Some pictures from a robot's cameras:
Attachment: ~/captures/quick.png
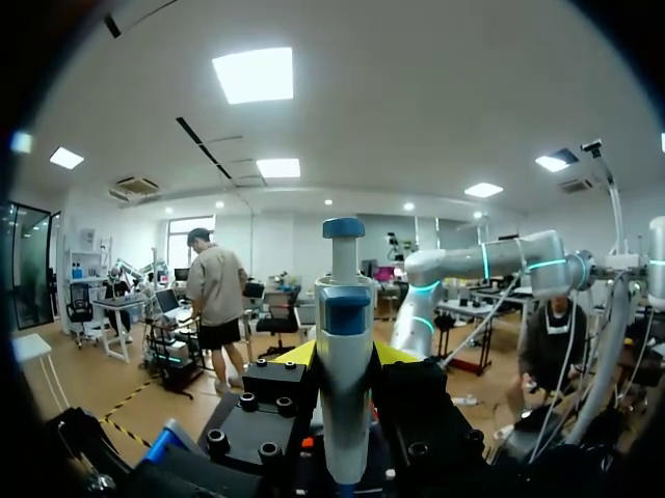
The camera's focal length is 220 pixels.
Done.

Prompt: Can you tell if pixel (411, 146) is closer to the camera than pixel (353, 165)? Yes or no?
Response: Yes

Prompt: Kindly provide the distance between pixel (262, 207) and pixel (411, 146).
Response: 3.53 m

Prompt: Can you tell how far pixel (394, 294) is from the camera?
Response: 4.75 m

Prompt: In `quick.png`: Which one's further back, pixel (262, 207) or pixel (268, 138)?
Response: Pixel (262, 207)

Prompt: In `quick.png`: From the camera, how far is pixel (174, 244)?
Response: 4.72 m

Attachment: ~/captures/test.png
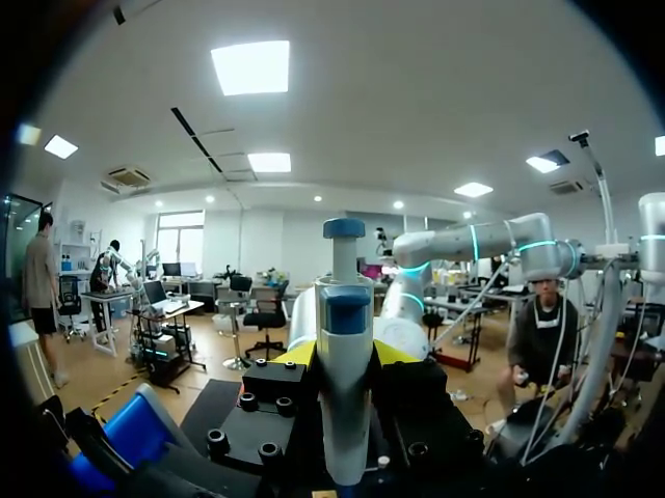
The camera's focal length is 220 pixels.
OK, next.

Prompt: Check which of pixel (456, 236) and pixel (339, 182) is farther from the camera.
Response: Pixel (339, 182)

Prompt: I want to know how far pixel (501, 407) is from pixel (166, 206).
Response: 6.62 m

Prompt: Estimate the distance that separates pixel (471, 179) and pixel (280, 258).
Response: 4.37 m

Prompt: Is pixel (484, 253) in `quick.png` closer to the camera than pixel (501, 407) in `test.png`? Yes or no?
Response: Yes

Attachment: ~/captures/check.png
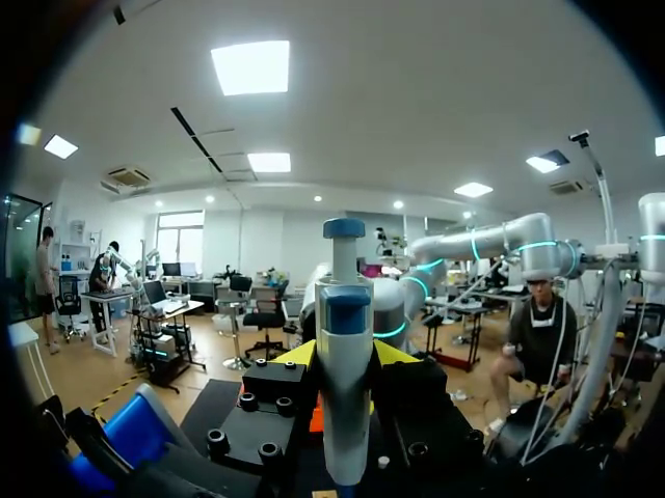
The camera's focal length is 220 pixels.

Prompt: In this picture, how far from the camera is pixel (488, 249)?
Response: 0.53 m

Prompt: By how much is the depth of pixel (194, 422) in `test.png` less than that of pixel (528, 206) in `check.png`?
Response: 3.79 m

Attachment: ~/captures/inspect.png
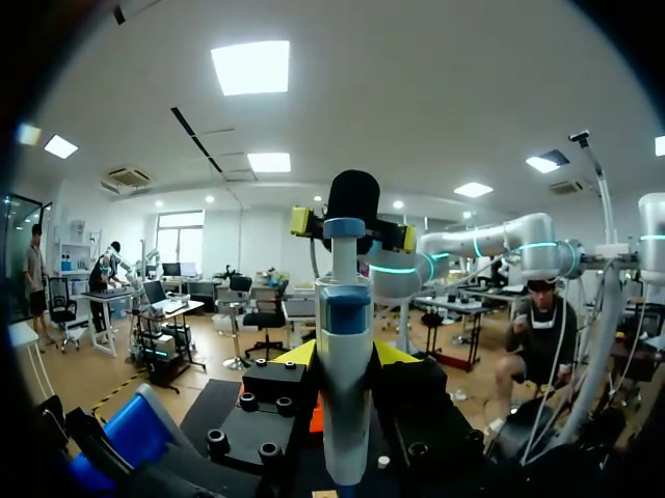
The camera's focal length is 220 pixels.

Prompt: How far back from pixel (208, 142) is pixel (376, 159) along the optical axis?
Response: 0.85 m

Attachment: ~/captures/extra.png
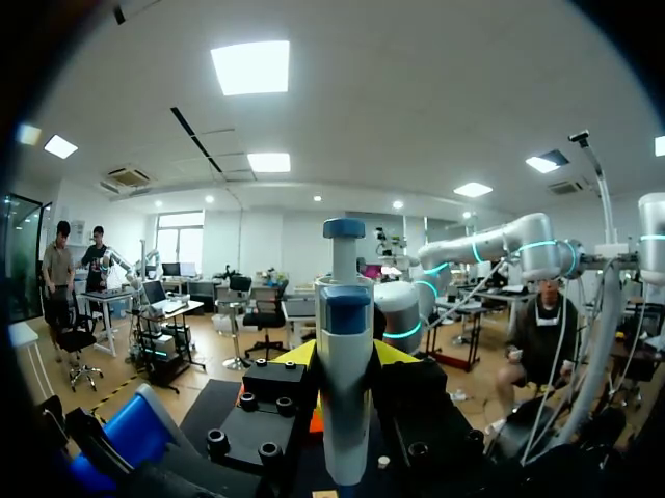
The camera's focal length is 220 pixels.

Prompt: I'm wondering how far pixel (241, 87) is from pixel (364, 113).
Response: 1.22 m

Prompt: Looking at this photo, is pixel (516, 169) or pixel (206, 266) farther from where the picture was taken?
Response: Pixel (206, 266)

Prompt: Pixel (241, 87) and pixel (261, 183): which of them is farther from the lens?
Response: Pixel (261, 183)

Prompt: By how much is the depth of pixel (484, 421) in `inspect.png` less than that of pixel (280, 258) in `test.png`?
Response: 3.96 m

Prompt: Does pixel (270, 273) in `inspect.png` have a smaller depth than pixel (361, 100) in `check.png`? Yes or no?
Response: No

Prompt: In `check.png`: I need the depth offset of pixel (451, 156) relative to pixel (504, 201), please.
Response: -1.58 m

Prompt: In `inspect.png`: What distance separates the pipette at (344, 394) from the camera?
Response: 0.08 m

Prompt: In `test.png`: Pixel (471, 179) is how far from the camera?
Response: 3.24 m

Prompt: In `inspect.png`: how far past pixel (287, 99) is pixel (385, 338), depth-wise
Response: 1.73 m

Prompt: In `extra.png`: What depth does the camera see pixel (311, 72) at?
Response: 1.27 m

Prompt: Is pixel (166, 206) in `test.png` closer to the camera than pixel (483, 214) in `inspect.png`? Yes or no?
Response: Yes

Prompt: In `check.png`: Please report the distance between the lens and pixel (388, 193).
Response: 4.18 m

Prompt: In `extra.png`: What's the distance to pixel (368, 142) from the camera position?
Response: 2.48 m

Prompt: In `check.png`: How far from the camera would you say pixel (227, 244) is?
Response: 4.80 m

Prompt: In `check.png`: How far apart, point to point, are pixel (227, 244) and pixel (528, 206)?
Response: 7.75 m

